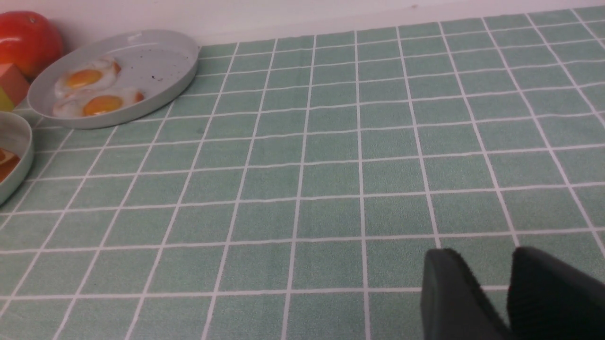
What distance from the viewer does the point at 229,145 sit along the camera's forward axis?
386 millimetres

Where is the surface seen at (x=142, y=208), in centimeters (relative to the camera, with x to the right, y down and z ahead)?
(-13.4, 2.4, 34.2)

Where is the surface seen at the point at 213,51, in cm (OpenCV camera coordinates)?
(-12.1, -15.5, 52.9)

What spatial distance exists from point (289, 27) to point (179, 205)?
300mm

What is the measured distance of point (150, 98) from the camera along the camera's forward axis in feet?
1.407

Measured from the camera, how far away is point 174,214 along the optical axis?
333 millimetres

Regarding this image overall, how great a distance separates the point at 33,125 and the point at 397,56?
15.47 inches

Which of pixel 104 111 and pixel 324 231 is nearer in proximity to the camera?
pixel 324 231

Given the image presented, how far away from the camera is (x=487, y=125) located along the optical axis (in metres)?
0.361

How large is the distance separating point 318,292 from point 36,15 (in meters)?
0.479

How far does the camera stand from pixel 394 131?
370 mm

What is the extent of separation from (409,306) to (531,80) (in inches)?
10.44

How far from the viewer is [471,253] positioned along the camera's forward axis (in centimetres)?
27.1

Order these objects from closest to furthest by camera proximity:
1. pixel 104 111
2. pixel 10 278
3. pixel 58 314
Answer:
pixel 58 314 < pixel 10 278 < pixel 104 111

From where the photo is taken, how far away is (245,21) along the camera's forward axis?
0.543 metres

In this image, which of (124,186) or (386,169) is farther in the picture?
(124,186)

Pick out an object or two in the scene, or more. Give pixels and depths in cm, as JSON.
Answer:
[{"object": "table", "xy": [331, 213], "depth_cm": 31.1}]

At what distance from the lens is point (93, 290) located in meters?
0.290
